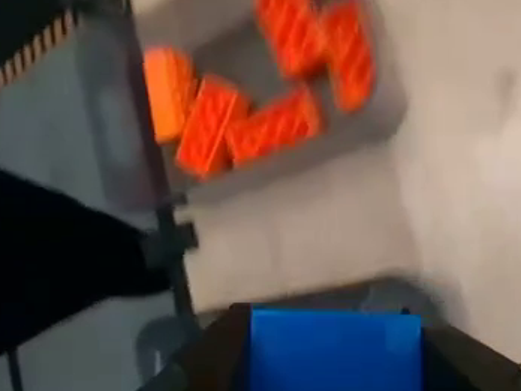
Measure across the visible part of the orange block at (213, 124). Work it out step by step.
Actual size ≈ 6.8 cm
Edges: (195, 176), (228, 84)
Size in the image = √((228 - 195)² + (176 - 84)²) = 98 px
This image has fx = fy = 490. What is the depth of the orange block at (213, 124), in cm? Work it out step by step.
Depth = focal length × actual size / size in the image = 490 × 6.8 / 98 = 34.0 cm
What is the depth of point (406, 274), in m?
0.30
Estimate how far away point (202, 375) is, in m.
0.07
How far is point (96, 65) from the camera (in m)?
0.34
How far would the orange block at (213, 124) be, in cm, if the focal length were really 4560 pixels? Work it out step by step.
Depth = focal length × actual size / size in the image = 4560 × 6.8 / 98 = 316.4 cm
